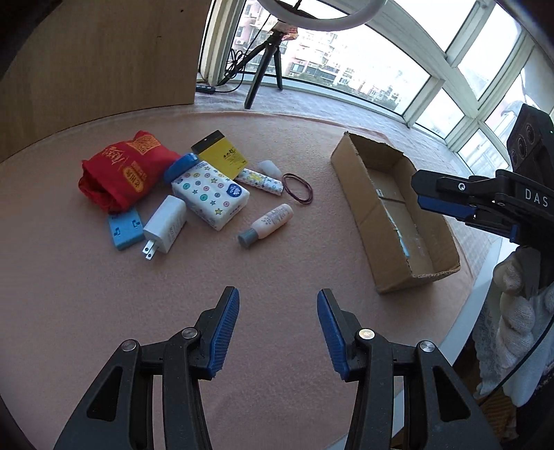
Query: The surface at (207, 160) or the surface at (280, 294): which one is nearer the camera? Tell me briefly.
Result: Looks like the surface at (280, 294).
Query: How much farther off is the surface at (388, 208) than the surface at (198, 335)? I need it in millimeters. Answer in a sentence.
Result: I'd say 270 mm.
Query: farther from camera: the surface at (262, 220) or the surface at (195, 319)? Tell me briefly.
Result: The surface at (262, 220), by depth.
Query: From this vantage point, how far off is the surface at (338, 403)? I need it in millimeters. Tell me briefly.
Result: About 167 mm.
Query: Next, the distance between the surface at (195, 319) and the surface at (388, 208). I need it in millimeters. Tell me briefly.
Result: Best guess: 347 mm.
